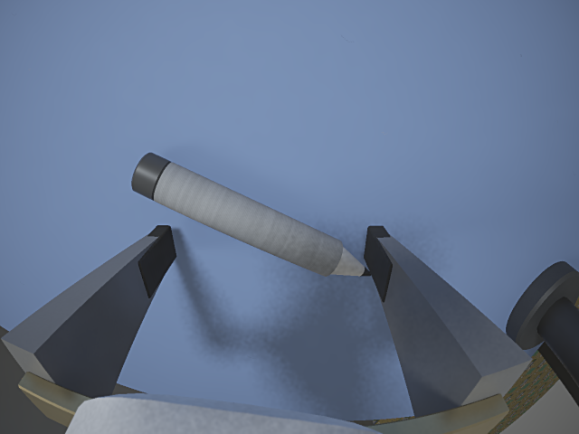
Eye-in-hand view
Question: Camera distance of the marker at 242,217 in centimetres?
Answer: roughly 11.2 cm

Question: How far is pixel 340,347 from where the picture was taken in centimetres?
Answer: roughly 17.2 cm

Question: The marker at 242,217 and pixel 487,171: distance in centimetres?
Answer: roughly 13.1 cm

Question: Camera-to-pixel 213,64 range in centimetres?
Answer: roughly 10.3 cm

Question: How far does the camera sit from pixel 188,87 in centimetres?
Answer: roughly 10.6 cm

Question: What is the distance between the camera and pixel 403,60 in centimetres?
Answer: roughly 10.4 cm

